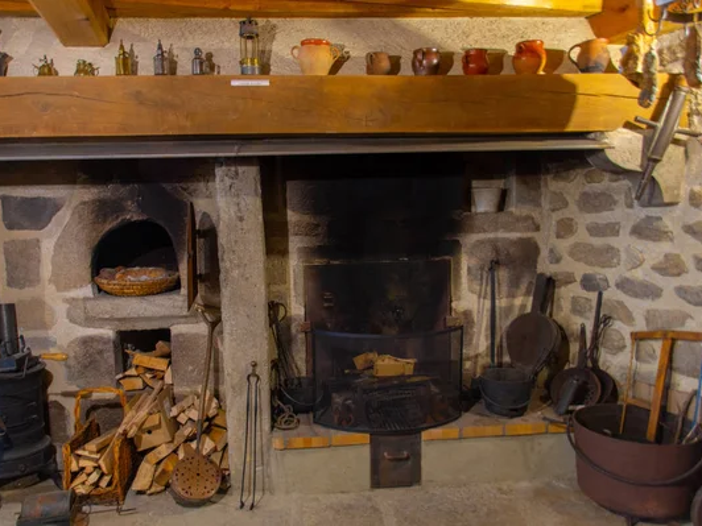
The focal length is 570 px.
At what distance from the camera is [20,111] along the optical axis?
1973 mm

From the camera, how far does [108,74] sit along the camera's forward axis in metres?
2.32

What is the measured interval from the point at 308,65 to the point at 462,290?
4.68ft

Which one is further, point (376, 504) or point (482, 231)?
point (482, 231)

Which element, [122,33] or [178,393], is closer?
[122,33]

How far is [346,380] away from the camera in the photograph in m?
2.79

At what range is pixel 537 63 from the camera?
7.51 feet

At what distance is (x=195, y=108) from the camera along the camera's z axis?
6.69ft

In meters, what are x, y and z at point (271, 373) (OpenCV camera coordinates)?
(-0.39, 0.54, 2.76)

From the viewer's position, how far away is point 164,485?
255 centimetres

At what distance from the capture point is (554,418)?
2.66 meters

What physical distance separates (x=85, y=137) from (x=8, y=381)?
120 cm

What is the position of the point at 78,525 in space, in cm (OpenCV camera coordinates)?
(-110, 106, 228)

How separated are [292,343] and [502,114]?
1.49 meters

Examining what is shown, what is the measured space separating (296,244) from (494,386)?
1.17 m

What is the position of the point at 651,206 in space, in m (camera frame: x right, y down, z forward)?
(1.25, -0.24, 2.42)

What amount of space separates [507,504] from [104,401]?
1.97 meters

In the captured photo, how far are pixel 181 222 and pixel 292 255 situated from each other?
0.57 meters

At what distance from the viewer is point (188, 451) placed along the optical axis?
2548mm

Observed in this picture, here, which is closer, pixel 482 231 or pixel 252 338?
pixel 252 338

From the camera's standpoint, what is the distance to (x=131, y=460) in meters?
2.65
